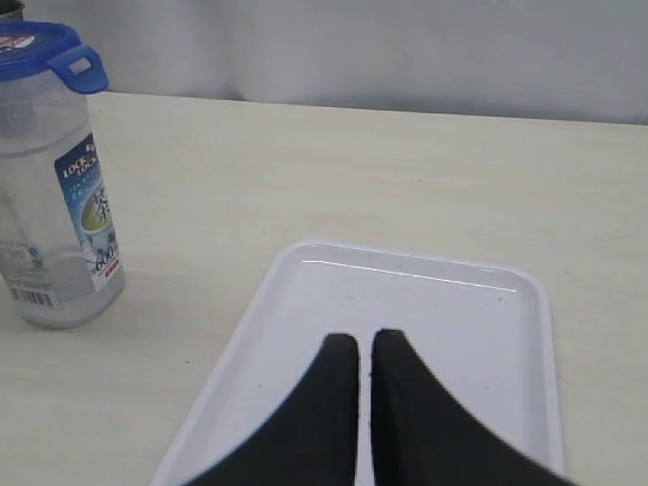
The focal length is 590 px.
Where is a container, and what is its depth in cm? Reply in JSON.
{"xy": [37, 194], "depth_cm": 32.2}
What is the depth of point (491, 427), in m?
0.331
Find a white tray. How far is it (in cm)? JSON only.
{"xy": [473, 319], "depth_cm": 40.3}
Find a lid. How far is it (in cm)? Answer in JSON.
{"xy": [5, 51], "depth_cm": 28.5}
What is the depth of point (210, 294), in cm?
42.1
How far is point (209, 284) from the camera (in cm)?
43.1
